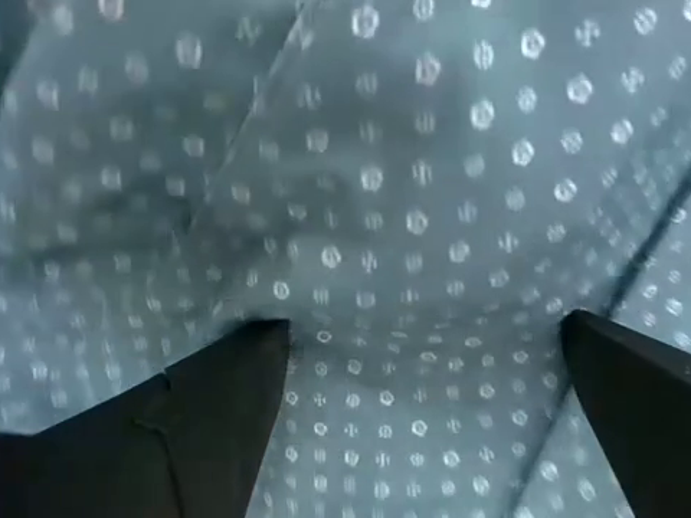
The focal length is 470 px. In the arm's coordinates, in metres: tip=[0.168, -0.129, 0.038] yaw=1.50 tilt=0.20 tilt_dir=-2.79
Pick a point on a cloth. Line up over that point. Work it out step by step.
Cloth: pixel (406, 173)
Going straight down, the gripper lands at: (439, 336)
Error right in the picture ≈ -0.008 m
Error up in the picture ≈ 0.038 m
Picture right, in the arm's axes = (cos(yaw), sin(yaw)) = (cos(1.50), sin(1.50)) = (0.071, 0.997)
Picture up, in the arm's axes = (-sin(yaw), cos(yaw)) = (-0.997, 0.071)
Move = error right * picture right + error up * picture up = -0.008 * (0.071, 0.997) + 0.038 * (-0.997, 0.071) = (-0.038, -0.005) m
Goal = tip + move = (0.168, -0.129) + (-0.038, -0.005) = (0.130, -0.134) m
Length of the move = sqrt((-0.038)^2 + (-0.005)^2) = 0.038 m
Lined up to begin with (within 0.02 m)? 0.038 >= 0.02, so no
